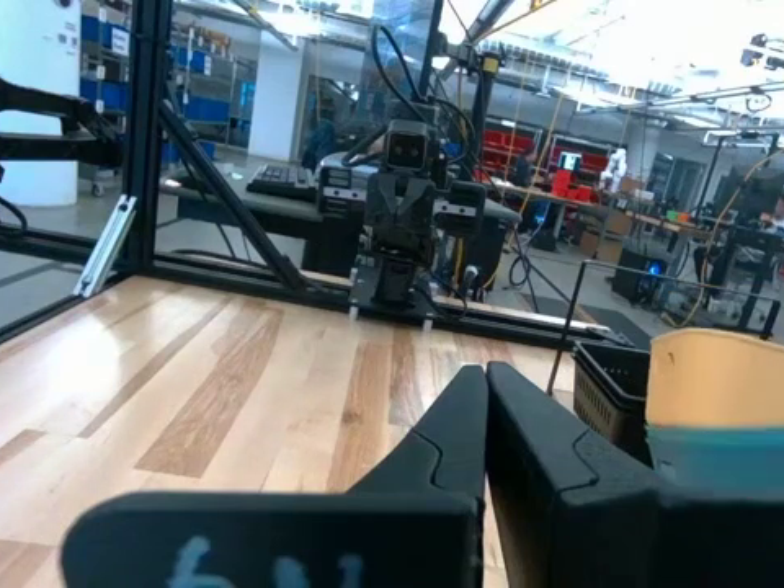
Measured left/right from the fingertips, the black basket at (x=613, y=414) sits 13cm right.
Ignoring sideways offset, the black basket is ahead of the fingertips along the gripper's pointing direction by 25cm.
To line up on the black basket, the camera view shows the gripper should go down.
